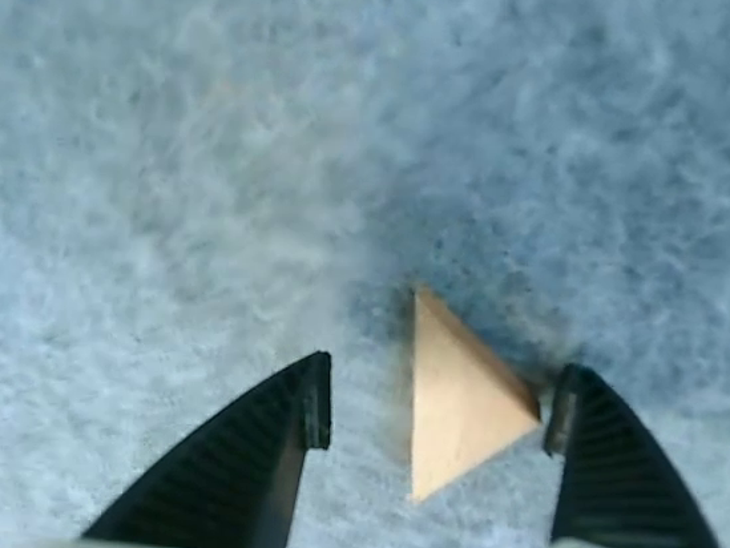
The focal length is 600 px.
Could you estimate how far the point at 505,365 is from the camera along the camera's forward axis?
119 millimetres

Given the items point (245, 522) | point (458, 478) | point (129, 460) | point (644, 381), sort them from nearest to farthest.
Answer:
1. point (245, 522)
2. point (644, 381)
3. point (458, 478)
4. point (129, 460)

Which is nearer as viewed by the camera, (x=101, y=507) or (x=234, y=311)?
(x=234, y=311)

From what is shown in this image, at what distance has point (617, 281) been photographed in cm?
10.7

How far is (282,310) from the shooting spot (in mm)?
128

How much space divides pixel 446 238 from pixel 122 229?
0.07 meters

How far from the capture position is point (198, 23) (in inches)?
4.32

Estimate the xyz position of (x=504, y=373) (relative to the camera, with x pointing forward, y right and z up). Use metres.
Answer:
(0.117, 0.027, -0.019)

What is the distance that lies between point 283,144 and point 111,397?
3.27 inches

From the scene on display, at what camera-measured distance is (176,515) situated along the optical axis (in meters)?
0.08

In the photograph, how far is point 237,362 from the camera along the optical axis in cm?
13.7

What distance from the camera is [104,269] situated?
0.454 ft

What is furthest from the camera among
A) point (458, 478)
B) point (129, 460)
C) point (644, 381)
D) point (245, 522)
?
point (129, 460)

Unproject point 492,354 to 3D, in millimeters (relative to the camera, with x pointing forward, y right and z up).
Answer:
(118, 25, -16)

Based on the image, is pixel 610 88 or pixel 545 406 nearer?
pixel 610 88

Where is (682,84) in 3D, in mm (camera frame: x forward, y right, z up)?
(92, 49, 29)

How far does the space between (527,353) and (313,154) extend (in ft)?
0.18

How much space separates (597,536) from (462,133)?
0.214 feet

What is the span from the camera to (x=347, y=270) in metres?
0.12

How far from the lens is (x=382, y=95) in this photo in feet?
0.34

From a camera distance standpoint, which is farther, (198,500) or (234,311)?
(234,311)

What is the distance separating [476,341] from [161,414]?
0.08 m

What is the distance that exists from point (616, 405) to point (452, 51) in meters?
0.07
